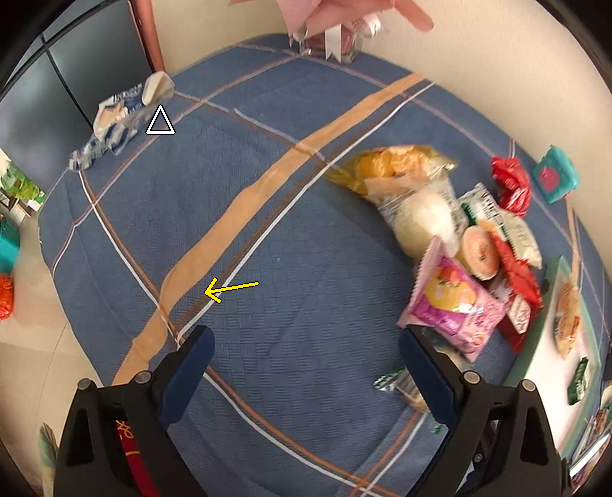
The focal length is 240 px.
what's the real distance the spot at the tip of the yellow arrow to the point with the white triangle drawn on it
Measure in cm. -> 28.9
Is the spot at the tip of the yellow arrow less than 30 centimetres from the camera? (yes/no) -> yes
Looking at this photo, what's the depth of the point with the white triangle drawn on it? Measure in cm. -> 25.7
